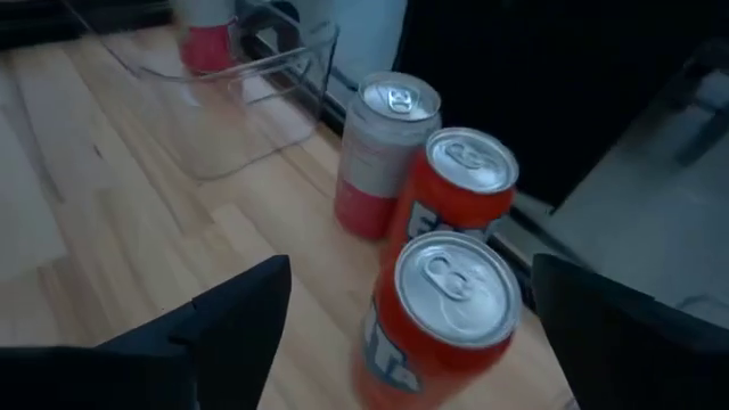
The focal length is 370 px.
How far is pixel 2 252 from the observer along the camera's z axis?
256 millimetres

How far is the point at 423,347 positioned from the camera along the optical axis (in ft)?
0.470

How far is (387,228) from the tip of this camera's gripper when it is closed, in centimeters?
18.9

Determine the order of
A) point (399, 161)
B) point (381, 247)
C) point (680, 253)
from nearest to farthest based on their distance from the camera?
point (399, 161) → point (381, 247) → point (680, 253)

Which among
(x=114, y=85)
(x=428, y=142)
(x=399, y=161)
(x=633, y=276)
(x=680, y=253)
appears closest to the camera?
(x=428, y=142)

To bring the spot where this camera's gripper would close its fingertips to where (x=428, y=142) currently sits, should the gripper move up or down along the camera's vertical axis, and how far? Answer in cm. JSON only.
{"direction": "up", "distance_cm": 5.5}

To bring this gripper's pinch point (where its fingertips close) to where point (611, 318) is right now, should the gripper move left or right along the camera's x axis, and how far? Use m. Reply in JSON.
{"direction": "right", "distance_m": 0.038}

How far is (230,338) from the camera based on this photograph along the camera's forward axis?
7.2 cm

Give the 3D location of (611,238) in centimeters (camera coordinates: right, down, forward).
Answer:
(101.8, 13.3, 153.4)

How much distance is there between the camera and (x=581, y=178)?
4.471 ft

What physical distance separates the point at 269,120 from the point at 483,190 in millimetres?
270

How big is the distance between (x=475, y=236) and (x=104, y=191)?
294mm

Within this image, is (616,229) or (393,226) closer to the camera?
(393,226)

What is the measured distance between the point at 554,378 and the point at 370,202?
17.9 cm

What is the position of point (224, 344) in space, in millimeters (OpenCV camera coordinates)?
(-27, 26, 70)

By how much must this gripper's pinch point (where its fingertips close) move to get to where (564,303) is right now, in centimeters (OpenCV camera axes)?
(3.6, 0.4, -2.2)

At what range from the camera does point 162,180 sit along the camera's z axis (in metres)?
0.319

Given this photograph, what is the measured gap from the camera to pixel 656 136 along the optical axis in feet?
7.013

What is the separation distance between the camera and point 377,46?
2.168 meters

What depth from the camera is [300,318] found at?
0.849 feet

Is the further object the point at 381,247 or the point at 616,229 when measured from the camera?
the point at 616,229

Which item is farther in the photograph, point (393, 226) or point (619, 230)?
point (619, 230)

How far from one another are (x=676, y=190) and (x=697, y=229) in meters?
0.250

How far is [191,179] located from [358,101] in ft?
0.576

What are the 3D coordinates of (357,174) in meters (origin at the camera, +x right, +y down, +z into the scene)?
(-0.007, -0.023, 0.262)

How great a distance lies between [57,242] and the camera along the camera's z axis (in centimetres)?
26.7

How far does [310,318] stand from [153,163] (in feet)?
0.671
